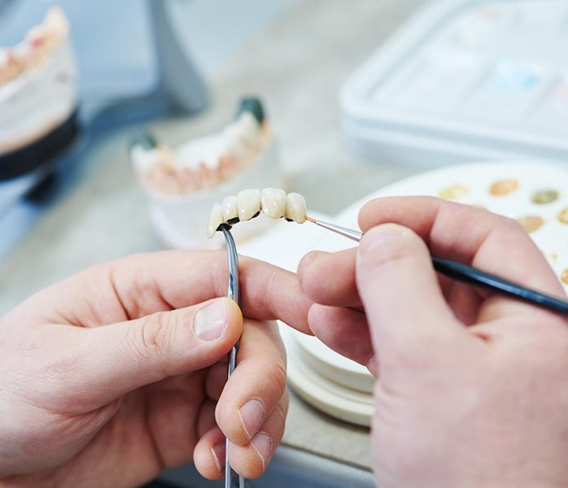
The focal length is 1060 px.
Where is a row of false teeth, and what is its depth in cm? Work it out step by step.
Position in the image: (255, 206)
Opposite edges: (209, 215), (305, 201)
Span in the image = √((305 − 209)² + (215 − 201)²) = 97 px
Real span ≈ 3.1 cm
Depth = focal length × real span / span in the image = 1060 × 3.1 / 97 = 33.9 cm
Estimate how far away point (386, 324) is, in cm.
27.0
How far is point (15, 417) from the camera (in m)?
0.35
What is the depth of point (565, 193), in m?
0.41
